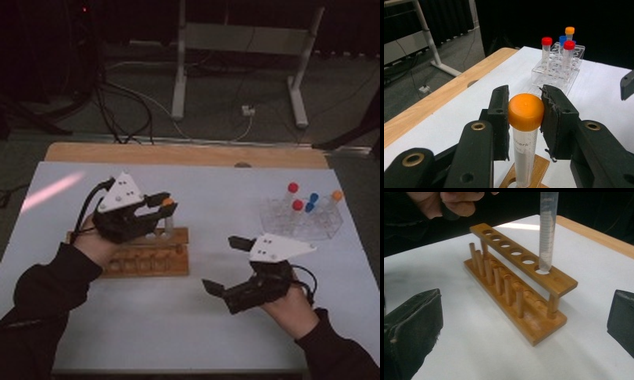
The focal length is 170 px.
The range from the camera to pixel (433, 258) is 42.5 centimeters.
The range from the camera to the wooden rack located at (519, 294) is 22.7 centimeters.
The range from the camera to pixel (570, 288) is 20.6 centimeters.
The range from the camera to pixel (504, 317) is 28.0 centimeters.
